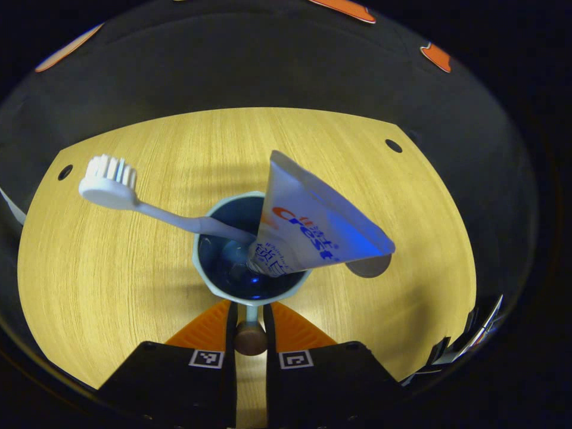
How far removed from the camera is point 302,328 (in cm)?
9.5

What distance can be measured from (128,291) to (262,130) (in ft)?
1.279

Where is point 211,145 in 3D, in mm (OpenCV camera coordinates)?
(-128, -143, 303)

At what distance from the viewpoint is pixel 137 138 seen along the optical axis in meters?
0.288

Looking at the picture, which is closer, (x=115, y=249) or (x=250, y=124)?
(x=115, y=249)

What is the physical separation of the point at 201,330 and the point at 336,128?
46.7 centimetres

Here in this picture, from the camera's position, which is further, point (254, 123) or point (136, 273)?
point (254, 123)

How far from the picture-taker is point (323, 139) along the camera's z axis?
0.366 metres

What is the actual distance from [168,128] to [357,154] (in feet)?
1.324

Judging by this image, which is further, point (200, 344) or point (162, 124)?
point (162, 124)

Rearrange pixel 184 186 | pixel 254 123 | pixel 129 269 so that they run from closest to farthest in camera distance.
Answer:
1. pixel 129 269
2. pixel 184 186
3. pixel 254 123

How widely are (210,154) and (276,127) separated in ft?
0.507

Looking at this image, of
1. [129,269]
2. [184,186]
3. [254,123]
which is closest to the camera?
[129,269]

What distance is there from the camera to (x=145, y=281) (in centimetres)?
18.5

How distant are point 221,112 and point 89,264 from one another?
1.421 ft

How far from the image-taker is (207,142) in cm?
30.5

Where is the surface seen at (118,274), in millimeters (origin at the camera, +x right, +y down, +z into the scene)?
(-226, 97, 176)

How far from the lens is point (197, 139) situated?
12.03 inches

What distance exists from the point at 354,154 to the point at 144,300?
46.0 cm

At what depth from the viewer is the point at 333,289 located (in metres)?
0.230

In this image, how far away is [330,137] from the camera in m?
0.374

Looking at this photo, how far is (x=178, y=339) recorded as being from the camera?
6.9cm

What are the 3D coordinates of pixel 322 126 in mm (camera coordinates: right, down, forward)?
(92, -227, 390)
